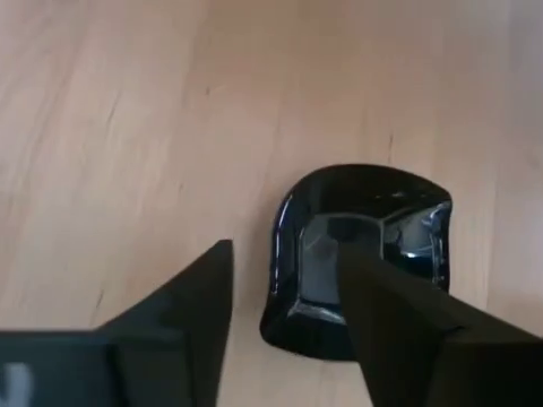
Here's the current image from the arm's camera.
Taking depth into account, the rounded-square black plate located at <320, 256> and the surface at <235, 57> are 10.5 cm apart.
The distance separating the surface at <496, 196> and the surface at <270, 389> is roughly 17.0 cm.
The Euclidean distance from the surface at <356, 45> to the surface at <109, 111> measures 13.6 cm.
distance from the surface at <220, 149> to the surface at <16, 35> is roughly 9.9 cm
